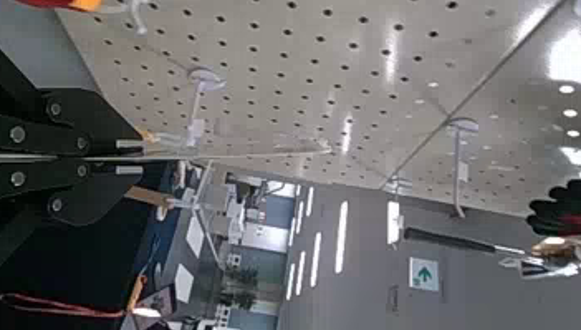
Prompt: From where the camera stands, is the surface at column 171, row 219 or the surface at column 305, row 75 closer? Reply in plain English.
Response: The nearer to the camera, of the surface at column 171, row 219 and the surface at column 305, row 75, is the surface at column 305, row 75.

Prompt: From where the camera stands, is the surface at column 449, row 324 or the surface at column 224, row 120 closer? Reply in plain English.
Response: The nearer to the camera, of the surface at column 449, row 324 and the surface at column 224, row 120, is the surface at column 224, row 120.

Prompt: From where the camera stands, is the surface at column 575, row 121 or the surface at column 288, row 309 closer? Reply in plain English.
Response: The nearer to the camera, of the surface at column 575, row 121 and the surface at column 288, row 309, is the surface at column 575, row 121.

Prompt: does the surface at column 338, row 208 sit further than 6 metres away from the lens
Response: No

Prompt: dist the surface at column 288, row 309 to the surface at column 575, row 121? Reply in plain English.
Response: The real-world distance between the surface at column 288, row 309 and the surface at column 575, row 121 is approximately 3.97 metres.

